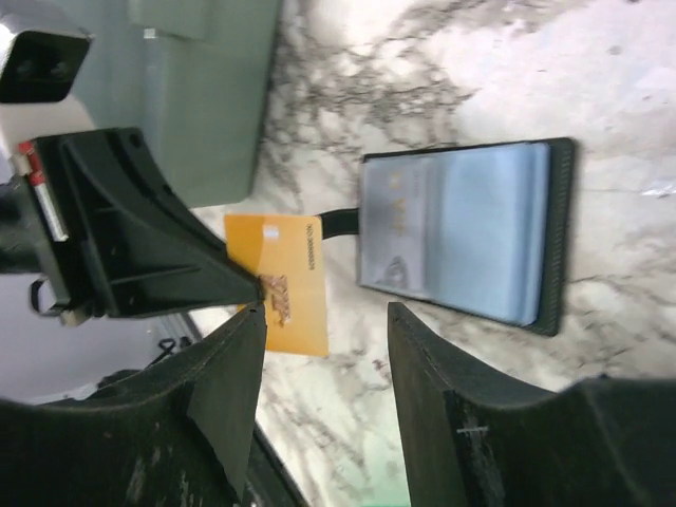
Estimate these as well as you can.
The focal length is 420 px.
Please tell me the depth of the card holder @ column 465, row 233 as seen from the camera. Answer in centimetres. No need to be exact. 25 centimetres.
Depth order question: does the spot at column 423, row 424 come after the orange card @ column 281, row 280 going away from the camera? No.
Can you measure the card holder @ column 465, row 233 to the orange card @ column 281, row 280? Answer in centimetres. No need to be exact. 11 centimetres.
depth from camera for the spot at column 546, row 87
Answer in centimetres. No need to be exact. 22 centimetres.
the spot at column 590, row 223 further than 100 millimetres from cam Yes.
